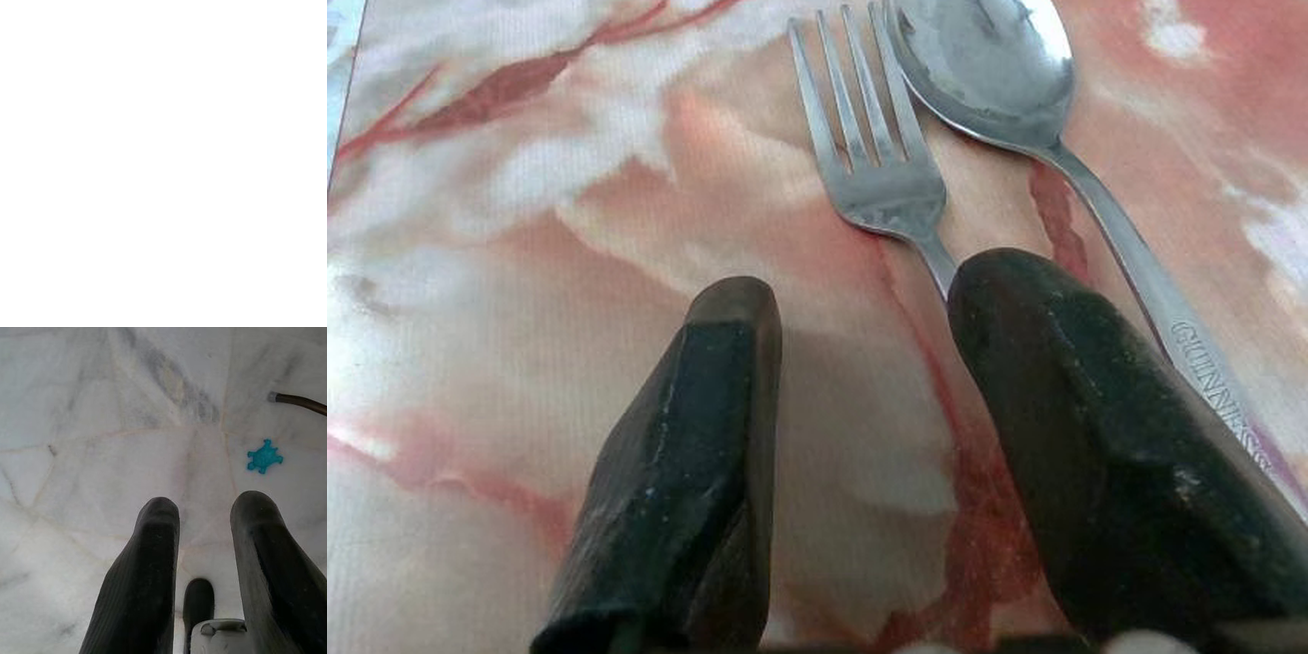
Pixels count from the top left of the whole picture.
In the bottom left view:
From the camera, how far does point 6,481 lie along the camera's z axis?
69.9cm

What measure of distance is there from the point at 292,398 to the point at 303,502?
25.6cm

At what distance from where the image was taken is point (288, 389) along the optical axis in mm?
723

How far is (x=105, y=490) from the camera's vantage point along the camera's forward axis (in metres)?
0.69

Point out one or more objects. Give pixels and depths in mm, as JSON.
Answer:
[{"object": "white floor", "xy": [69, 429], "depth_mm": 713}]

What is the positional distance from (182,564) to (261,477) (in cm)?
28.8

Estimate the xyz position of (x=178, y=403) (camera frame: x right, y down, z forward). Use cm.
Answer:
(3.9, -22.1, 71.2)

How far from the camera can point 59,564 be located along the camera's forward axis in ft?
2.19

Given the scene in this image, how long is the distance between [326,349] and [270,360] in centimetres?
19.4

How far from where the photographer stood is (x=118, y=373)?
2.393 feet

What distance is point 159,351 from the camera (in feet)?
2.41

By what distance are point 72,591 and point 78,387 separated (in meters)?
0.49

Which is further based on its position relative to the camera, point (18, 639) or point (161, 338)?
point (161, 338)

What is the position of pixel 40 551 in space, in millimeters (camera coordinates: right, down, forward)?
(-284, 141, 675)

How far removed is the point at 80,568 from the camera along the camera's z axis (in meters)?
0.67

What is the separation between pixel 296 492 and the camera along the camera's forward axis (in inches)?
26.57
